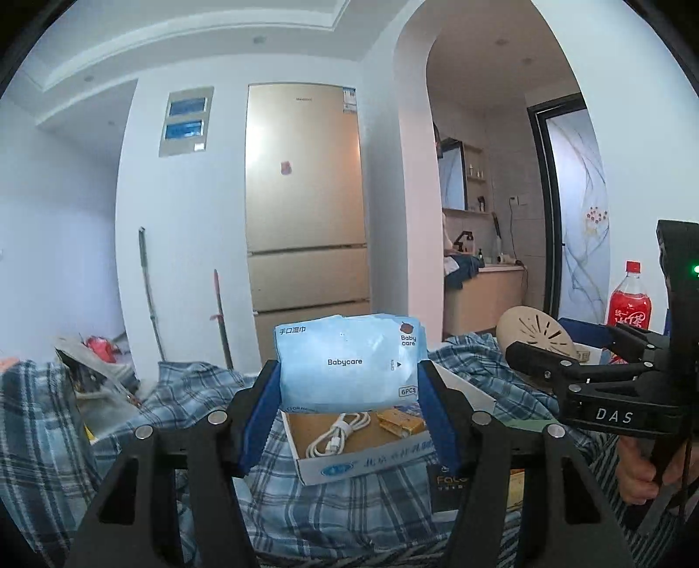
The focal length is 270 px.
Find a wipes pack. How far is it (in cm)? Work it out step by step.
Pixel: (340, 363)
Edges: (348, 317), (356, 411)
Size in pixels = √((356 - 348)² + (411 - 317)²) = 94 px
Real size ≈ 4.4 cm
Distance = focal length · real size / size in pixels = 270 · 4.4 / 94 = 12.6 cm
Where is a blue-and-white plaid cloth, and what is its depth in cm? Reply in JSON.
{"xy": [375, 519], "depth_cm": 17.2}
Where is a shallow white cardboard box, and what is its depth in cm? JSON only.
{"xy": [333, 468], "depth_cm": 21.4}
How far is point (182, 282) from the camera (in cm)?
138.9
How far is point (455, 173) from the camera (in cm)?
194.5
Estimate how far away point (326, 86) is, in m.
1.004
